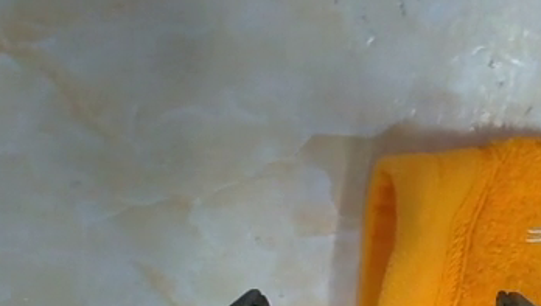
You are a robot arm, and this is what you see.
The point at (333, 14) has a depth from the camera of 16.9 cm.
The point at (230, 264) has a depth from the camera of 19.0 cm.
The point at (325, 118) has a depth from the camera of 17.7 cm.
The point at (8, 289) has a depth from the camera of 18.9 cm.
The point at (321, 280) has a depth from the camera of 19.4 cm.
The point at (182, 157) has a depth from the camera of 17.9 cm.
